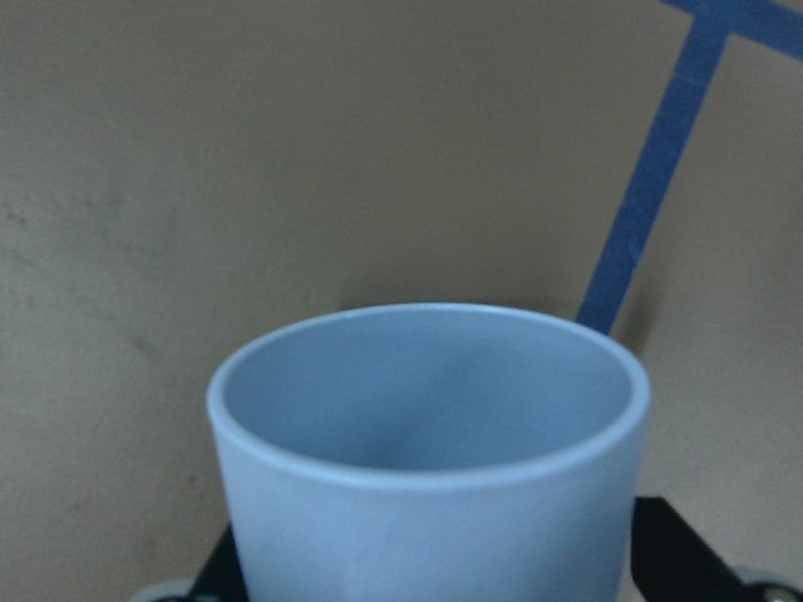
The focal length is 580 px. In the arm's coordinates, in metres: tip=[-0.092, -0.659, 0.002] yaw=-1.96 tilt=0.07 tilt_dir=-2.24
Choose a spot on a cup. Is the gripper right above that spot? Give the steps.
Cup: pixel (419, 452)
Going straight down, the gripper lands at: (446, 510)
Error right in the image ≈ -0.008 m
Error up in the image ≈ 0.019 m
Image right, in the arm's axes = (cos(yaw), sin(yaw)) = (cos(-1.96), sin(-1.96)) = (-0.379, -0.925)
Image up, in the arm's axes = (-sin(yaw), cos(yaw)) = (0.925, -0.379)
Move = error right × image right + error up × image up = -0.008 × (-0.379, -0.925) + 0.019 × (0.925, -0.379) = (0.021, 0.000) m
Goal = tip + move = (-0.092, -0.659) + (0.021, 0.000) = (-0.071, -0.659) m
Distance to move = √(0.021² + 0.000²) = 0.021 m
Lined up (within 0.02 m)? 0.021 ≥ 0.02, so no
